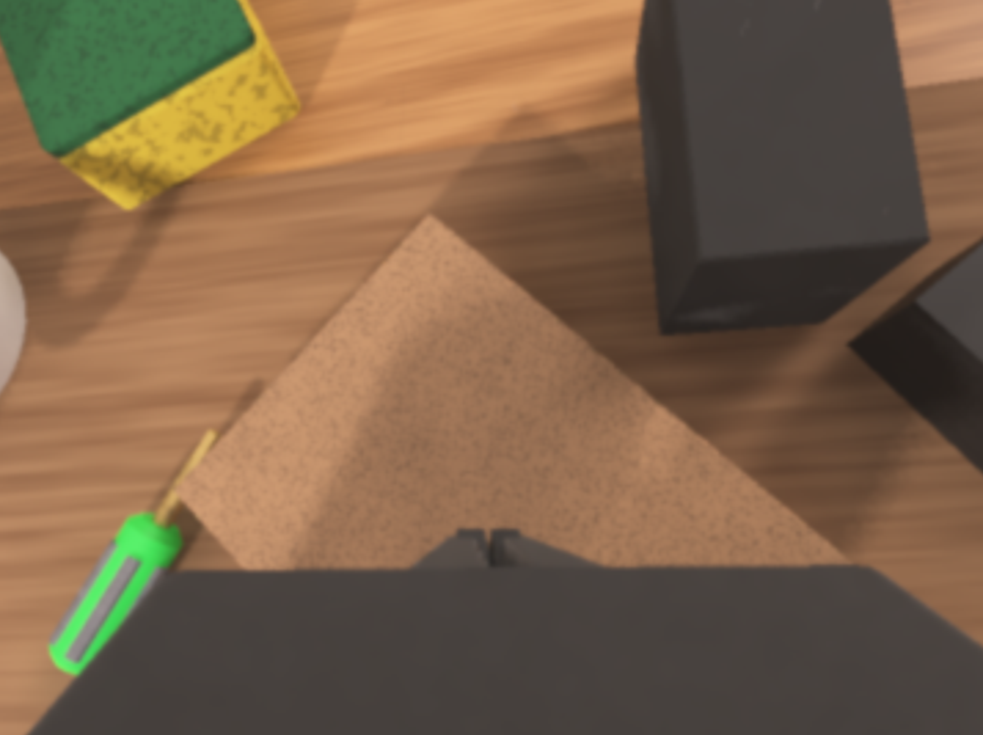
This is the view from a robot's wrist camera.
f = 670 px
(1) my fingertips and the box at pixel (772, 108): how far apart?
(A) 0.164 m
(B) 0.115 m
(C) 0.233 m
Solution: (B)
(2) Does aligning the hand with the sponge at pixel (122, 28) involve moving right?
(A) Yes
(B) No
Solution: (B)
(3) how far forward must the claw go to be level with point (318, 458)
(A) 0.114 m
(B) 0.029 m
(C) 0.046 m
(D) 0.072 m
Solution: (C)
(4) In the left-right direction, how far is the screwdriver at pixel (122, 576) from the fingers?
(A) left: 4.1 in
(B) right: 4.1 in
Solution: (A)
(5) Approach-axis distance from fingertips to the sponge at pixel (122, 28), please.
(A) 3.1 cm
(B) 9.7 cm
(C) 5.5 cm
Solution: (B)
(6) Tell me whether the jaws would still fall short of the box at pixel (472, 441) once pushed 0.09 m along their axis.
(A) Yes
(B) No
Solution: (B)
